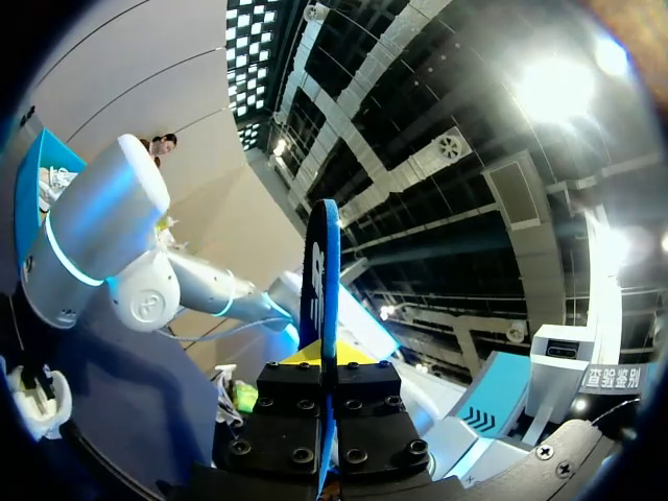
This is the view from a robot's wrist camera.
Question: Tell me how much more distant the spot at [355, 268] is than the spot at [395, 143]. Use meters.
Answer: 3.39

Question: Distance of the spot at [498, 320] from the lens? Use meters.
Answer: 5.07

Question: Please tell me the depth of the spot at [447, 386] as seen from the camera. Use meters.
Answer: 2.34

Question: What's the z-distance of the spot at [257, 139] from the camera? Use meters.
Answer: 8.08

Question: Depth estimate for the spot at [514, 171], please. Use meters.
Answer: 3.29

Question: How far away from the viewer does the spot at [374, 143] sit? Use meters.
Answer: 5.52

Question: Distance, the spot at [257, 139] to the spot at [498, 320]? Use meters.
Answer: 11.14

